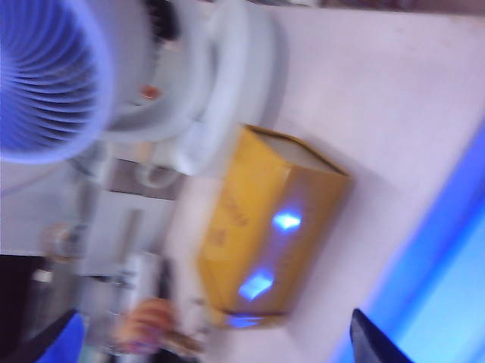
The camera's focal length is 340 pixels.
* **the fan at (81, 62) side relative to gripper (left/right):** Left
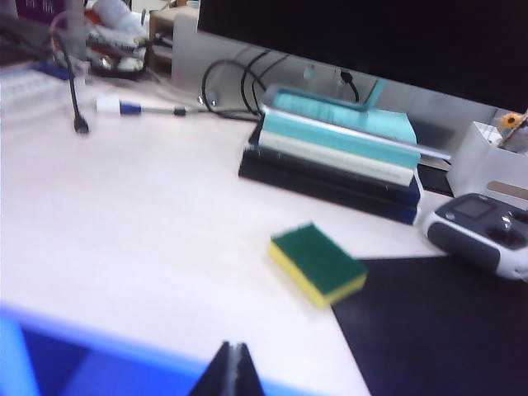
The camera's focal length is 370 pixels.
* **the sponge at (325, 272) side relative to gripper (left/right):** Right
